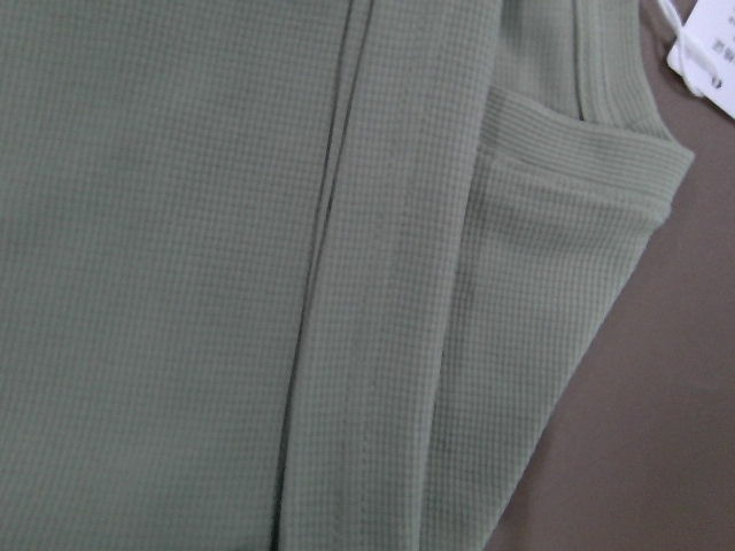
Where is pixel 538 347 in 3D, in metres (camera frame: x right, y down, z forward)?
(0.052, 0.022, 0.163)

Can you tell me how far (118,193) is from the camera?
14.2 centimetres

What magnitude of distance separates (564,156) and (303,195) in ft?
0.26

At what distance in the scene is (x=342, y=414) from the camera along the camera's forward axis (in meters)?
0.15

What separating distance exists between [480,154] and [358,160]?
0.122ft

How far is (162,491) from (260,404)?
3.4cm

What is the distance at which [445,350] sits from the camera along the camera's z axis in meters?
0.16

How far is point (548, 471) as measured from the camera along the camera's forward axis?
0.538ft

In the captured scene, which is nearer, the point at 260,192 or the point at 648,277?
the point at 260,192

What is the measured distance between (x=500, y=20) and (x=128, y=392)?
151 mm

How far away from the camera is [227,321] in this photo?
5.77 inches

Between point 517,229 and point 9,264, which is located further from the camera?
point 517,229

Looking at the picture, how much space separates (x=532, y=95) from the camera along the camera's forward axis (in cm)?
16.3

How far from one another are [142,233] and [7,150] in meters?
0.04

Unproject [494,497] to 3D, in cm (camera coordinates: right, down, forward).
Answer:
(3.7, 6.6, 15.8)

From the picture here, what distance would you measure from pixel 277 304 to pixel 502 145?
0.08m

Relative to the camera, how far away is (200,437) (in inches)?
5.66

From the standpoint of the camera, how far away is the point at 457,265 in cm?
15.8

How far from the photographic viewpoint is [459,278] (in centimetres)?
15.8

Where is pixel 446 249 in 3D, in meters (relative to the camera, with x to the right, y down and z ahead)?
(0.023, -0.007, 0.155)

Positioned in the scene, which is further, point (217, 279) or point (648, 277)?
point (648, 277)
